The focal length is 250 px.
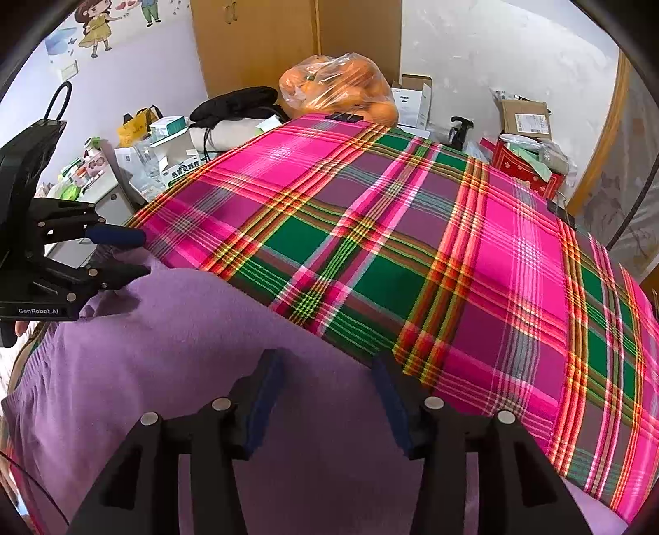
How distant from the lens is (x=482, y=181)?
0.722 feet

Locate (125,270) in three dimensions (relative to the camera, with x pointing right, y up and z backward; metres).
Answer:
(-0.146, 0.013, -0.141)

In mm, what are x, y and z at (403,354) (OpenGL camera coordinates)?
(41, -35, -128)

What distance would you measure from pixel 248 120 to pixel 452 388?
0.65 metres

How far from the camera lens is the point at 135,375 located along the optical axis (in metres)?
0.11

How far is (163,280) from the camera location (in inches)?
5.53

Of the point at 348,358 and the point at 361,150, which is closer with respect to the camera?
the point at 348,358

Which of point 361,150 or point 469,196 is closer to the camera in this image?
point 469,196

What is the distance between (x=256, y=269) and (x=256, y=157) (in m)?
0.17

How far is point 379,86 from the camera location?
1.443ft

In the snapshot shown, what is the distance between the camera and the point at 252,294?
0.505 ft

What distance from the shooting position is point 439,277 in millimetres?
155

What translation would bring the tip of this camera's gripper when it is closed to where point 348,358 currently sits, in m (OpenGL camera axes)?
(0.009, 0.004, 0.012)

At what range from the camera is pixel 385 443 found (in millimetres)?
97

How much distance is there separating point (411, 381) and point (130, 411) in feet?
0.49

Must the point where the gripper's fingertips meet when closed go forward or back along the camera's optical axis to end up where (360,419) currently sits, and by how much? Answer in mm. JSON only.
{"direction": "back", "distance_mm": 26}

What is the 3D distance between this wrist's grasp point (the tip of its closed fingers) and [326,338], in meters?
0.01

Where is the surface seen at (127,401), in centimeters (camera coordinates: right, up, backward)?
(-11.5, -6.5, -10.1)

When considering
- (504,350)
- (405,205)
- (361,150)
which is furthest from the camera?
(361,150)

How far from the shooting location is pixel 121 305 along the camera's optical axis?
0.453 ft

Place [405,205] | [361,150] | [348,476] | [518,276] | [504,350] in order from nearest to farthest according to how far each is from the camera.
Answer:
[348,476] < [504,350] < [518,276] < [405,205] < [361,150]

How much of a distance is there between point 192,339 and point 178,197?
7.22 inches

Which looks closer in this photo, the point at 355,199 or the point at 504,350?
the point at 504,350

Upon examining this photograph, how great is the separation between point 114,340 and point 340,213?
7.51 inches

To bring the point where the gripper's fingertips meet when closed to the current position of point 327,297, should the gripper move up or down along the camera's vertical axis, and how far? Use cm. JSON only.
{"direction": "up", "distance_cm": 3.1}

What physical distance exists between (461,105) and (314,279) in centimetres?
118.5

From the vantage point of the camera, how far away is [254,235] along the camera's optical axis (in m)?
0.18
